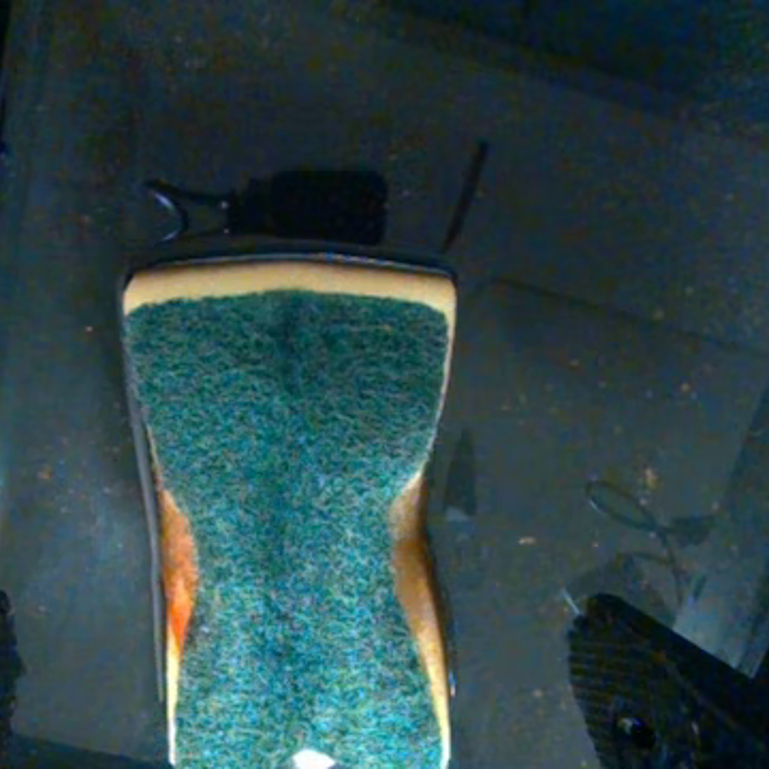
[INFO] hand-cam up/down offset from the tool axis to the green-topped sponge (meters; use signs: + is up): 0.031
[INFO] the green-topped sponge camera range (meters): 0.105
